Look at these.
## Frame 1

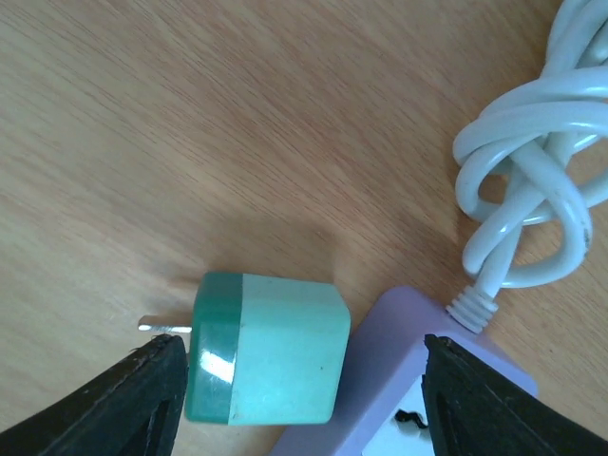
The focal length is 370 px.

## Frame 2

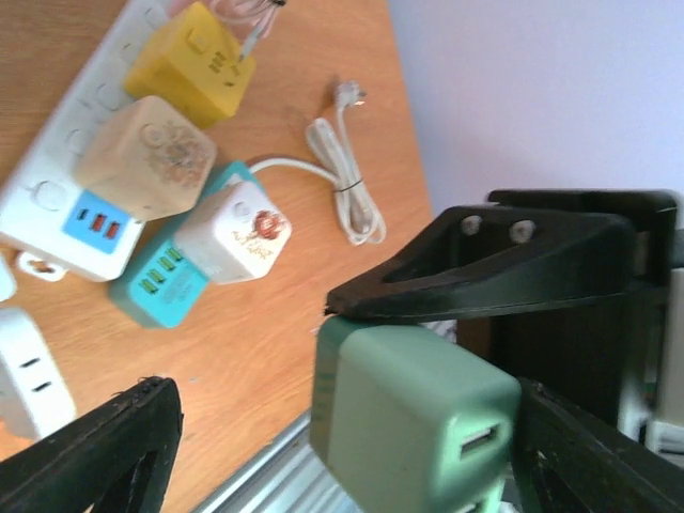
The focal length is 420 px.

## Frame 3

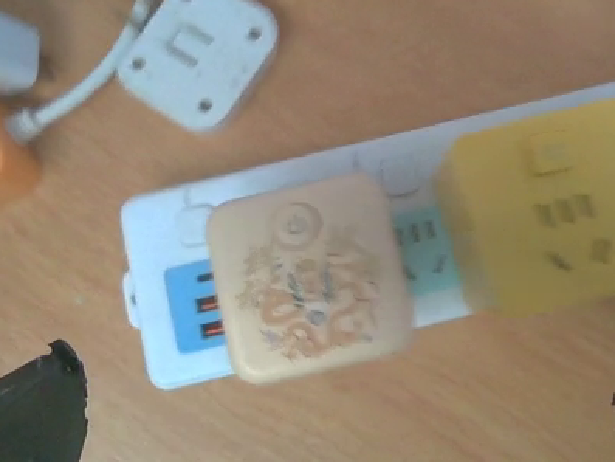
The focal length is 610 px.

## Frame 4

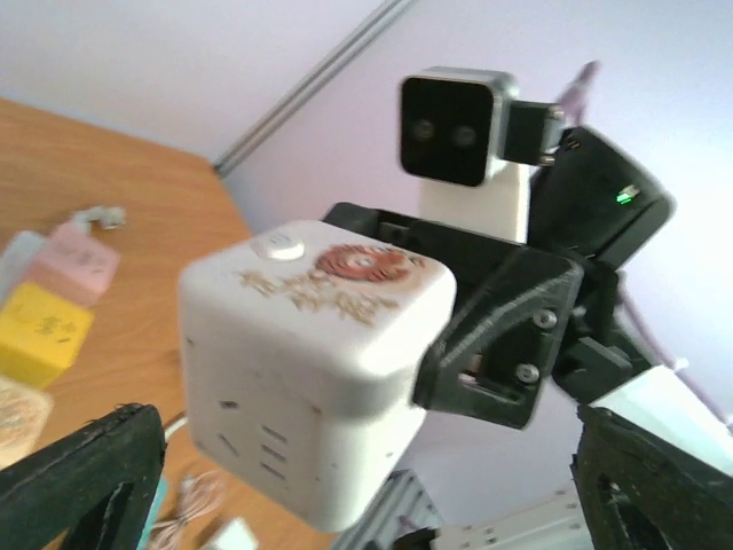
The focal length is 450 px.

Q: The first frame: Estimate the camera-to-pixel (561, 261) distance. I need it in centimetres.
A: Pixel (561, 261) sits about 11.4 cm away.
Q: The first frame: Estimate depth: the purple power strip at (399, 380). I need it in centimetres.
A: About 10.6 cm from the camera.
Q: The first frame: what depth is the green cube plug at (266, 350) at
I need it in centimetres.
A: It's roughly 10.2 cm from the lens.
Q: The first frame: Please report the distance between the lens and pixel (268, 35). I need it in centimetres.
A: About 10.8 cm from the camera.
